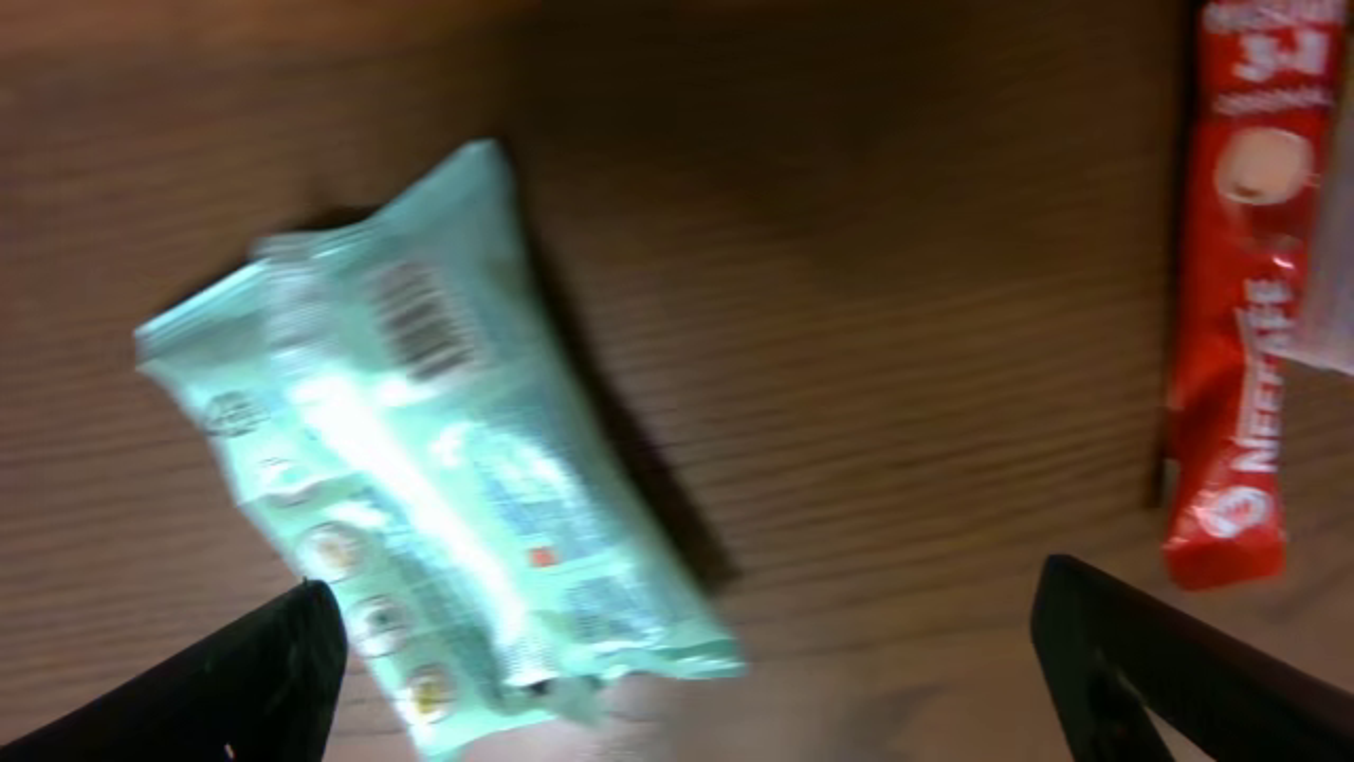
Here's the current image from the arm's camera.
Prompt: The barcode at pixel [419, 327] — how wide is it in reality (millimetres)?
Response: 14 mm

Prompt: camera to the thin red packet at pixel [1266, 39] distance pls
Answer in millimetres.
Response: 145 mm

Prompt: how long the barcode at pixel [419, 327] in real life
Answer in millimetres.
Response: 24 mm

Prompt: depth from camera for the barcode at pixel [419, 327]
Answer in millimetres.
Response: 134 mm

